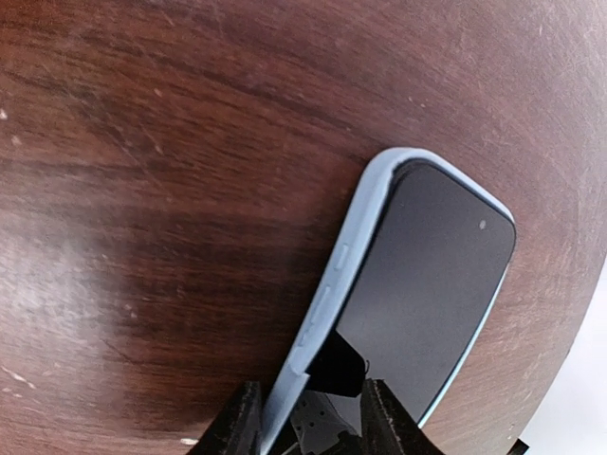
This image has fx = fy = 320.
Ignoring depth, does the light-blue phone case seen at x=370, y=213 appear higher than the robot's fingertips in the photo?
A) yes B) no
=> A
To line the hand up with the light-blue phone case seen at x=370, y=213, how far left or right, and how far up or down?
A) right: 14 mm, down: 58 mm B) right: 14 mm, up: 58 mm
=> B
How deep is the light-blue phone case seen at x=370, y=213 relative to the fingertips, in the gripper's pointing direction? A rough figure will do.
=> 12 mm
